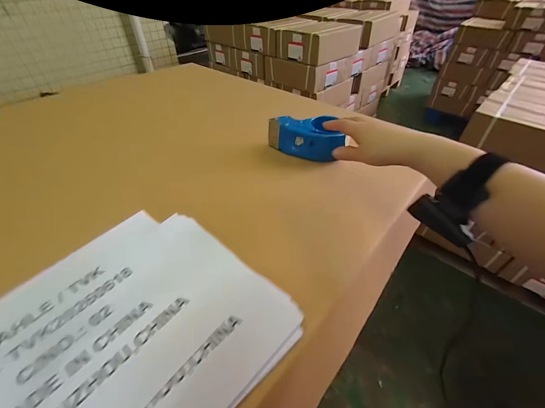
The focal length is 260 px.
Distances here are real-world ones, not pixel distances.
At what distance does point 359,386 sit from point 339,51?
5.717 feet

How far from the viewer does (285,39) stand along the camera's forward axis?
1536 mm

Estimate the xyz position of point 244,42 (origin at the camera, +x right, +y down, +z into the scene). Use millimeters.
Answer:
(-190, -1090, 1728)

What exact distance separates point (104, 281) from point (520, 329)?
1530mm

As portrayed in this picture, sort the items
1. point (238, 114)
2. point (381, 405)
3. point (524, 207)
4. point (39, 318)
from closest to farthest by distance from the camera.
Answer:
point (524, 207), point (39, 318), point (238, 114), point (381, 405)

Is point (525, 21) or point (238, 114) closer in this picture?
point (238, 114)

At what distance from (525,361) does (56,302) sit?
1623mm

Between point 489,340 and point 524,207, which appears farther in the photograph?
point 489,340

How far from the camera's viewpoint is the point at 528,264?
251 mm

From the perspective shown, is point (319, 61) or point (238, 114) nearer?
point (238, 114)

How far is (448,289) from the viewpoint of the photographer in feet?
4.434

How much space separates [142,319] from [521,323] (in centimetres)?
146.8

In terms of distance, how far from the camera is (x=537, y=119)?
111.0 cm

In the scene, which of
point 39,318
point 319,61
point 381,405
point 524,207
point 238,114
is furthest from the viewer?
point 319,61

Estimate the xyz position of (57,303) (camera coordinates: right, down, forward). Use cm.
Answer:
(-23.7, 11.0, 28.4)

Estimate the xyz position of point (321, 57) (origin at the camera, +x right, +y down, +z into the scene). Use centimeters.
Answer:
(28.0, -83.7, 146.3)

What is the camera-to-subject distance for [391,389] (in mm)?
1112

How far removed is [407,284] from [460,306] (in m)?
0.245

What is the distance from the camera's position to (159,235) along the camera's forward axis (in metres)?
0.350

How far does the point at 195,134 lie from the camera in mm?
833

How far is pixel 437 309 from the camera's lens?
4.506 ft

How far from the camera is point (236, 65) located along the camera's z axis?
189.8 cm

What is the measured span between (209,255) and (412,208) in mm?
260
